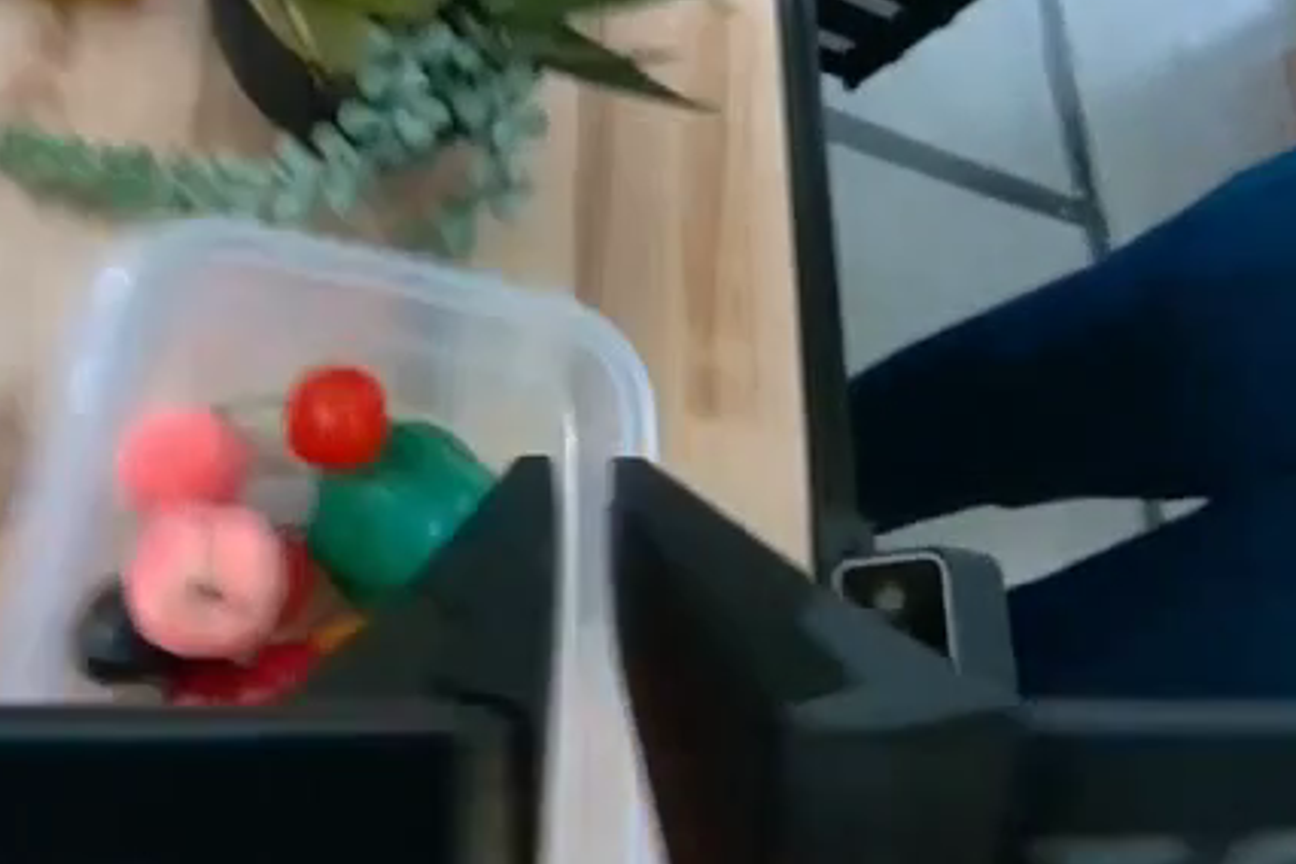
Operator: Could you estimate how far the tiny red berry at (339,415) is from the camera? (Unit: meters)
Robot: About 0.224 meters.
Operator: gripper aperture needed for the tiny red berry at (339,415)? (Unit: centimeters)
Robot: About 2.3 centimeters.
